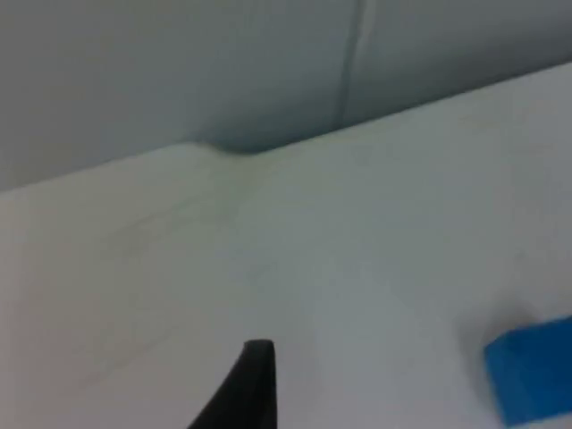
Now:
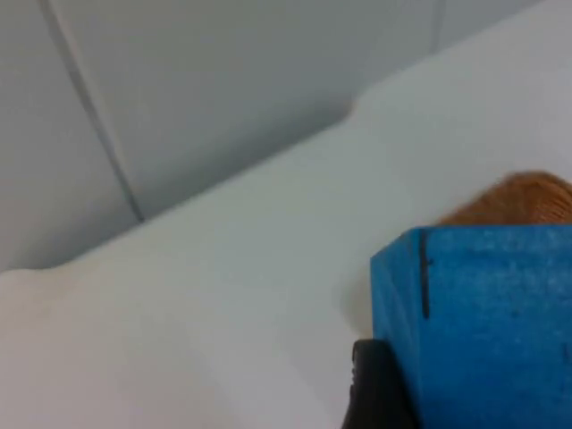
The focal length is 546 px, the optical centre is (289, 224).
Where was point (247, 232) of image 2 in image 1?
[498, 184]
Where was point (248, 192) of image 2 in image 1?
[503, 130]
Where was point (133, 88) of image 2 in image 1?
out of view
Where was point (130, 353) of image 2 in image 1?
[344, 299]
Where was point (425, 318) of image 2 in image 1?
moved
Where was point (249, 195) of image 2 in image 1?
[506, 134]
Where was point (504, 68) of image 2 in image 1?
out of view
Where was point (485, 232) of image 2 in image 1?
moved
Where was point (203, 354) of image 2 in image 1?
[432, 327]
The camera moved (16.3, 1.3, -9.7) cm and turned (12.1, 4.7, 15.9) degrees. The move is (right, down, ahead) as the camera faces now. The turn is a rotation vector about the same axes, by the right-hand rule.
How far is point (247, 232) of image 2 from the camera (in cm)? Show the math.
In image 1: (498, 184)
Lens distortion: small
Corrected for the turn = (498, 184) rotated by (-12.1, -4.7, -15.9) degrees = (445, 250)
Disparity in x = 445 - 247 = 198 px
Pixels from centre = 445 - 289 = 156 px
Depth = (focal length · move right - pixels from centre · move ahead) / disparity = (546 · 16.3 - 156 · (-9.7)) / 198 = (8899.8 - (-1513.2)) / 198 = 10413 / 198 = 52.6 cm
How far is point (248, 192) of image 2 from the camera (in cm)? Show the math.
In image 1: (503, 130)
Lens distortion: small
Corrected for the turn = (503, 130) rotated by (-12.1, -4.7, -15.9) degrees = (432, 200)
Disparity in x = 432 - 248 = 184 px
Pixels from centre = 432 - 289 = 143 px
Depth = (focal length · move right - pixels from centre · move ahead) / disparity = (546 · 16.3 - 143 · (-9.7)) / 184 = (8899.8 - (-1387.1)) / 184 = 10286.9 / 184 = 55.9 cm
